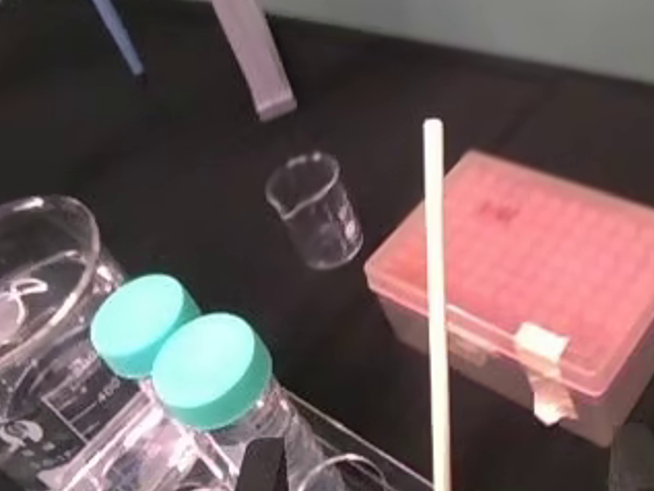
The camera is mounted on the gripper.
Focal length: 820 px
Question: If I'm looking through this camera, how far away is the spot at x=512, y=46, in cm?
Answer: Roughly 90.5 centimetres.

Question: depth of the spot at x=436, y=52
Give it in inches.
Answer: Roughly 21.6 inches.

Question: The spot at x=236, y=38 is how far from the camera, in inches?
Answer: Roughly 20.6 inches.

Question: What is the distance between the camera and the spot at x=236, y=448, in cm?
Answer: Roughly 26.7 centimetres.

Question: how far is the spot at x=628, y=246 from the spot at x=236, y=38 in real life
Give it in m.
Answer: Roughly 0.305 metres.

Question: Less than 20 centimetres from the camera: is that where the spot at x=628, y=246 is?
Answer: No.

